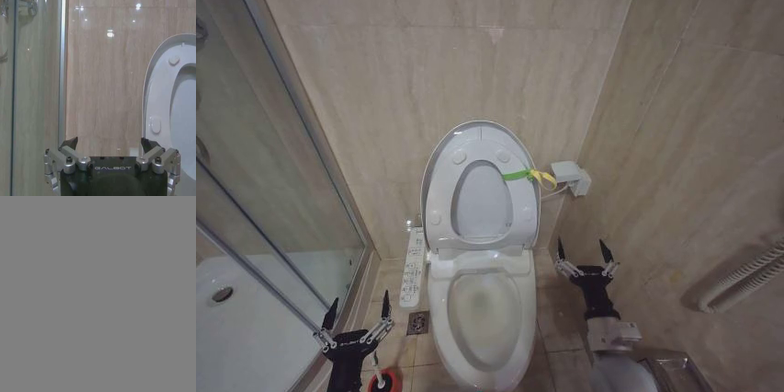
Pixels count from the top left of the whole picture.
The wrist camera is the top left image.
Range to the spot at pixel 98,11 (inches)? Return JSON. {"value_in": 31.6}
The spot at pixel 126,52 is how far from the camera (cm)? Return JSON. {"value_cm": 76.4}
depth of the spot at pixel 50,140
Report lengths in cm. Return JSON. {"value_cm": 71.7}
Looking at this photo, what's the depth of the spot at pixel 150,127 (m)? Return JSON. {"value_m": 0.432}
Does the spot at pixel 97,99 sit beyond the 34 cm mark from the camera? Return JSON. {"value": true}
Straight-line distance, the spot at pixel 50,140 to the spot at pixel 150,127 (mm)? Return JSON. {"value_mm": 526}
